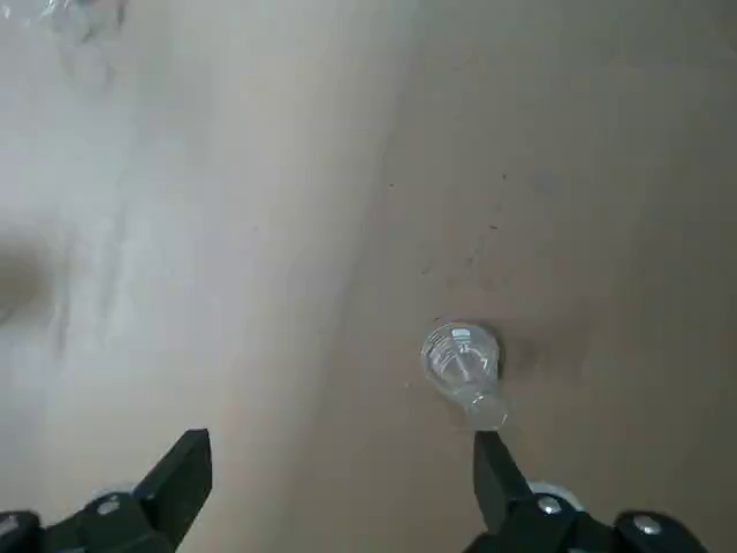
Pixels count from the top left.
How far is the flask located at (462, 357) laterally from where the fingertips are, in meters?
0.112 meters to the right

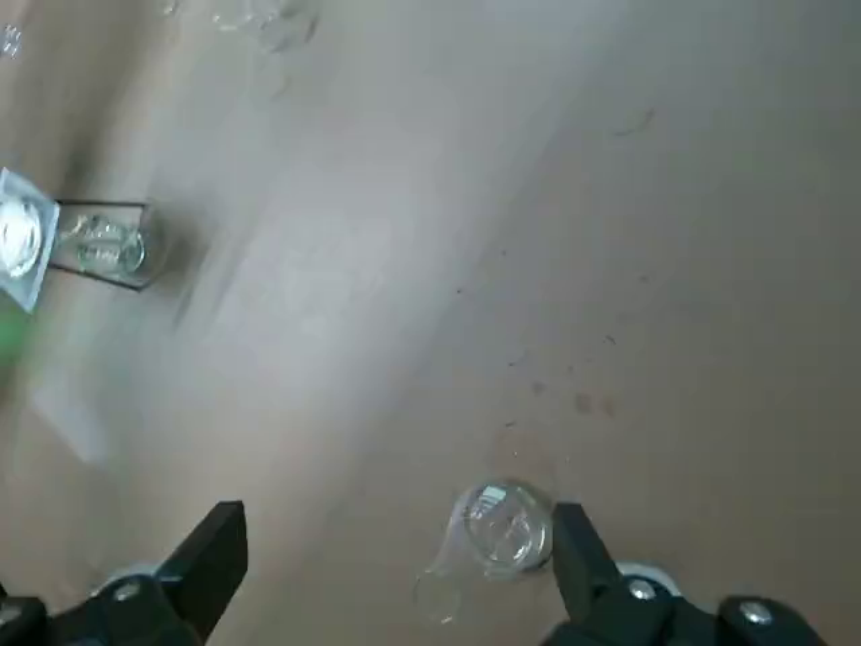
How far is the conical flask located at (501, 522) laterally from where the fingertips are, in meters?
0.071 meters to the right

